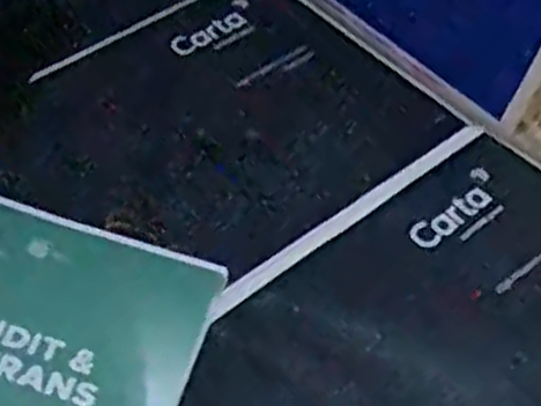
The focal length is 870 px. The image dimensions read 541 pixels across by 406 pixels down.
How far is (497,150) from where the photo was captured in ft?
2.523

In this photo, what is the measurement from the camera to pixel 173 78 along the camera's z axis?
0.825 meters

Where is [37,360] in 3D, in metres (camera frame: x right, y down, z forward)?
(-0.158, 0.106, 0.565)

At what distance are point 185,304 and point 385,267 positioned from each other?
0.166 m

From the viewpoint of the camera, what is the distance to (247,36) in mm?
837

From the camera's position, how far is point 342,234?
68.8cm

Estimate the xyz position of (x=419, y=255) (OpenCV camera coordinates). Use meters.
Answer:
(0.112, 0.043, 0.702)

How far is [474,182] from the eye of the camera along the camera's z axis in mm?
747

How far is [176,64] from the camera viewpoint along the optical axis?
82.2 cm

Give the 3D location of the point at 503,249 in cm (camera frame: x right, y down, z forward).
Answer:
(17.9, 3.9, 72.1)

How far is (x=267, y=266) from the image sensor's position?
2.152ft

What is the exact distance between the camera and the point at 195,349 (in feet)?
1.970

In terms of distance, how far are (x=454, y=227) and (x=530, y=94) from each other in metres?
0.138

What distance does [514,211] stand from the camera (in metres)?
0.738
